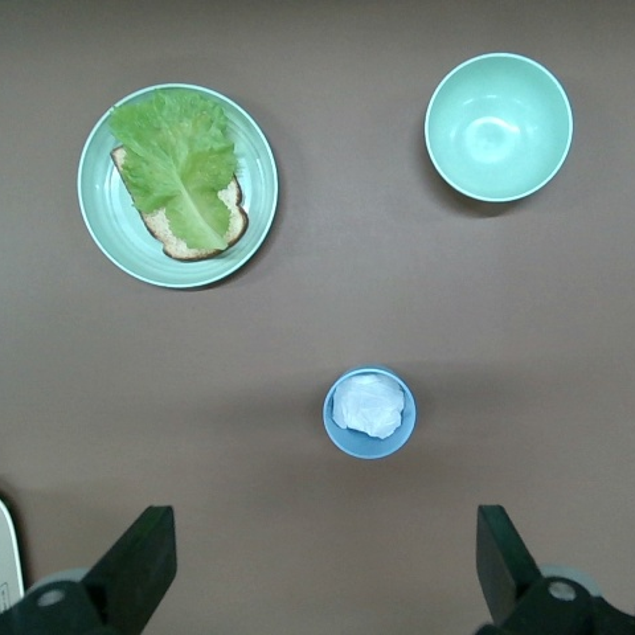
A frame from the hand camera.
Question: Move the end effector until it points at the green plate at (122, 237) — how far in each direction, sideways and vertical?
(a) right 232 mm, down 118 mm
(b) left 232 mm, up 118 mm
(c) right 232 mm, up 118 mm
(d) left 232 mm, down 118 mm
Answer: b

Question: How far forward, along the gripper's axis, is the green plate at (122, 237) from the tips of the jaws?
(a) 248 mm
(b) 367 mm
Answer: b

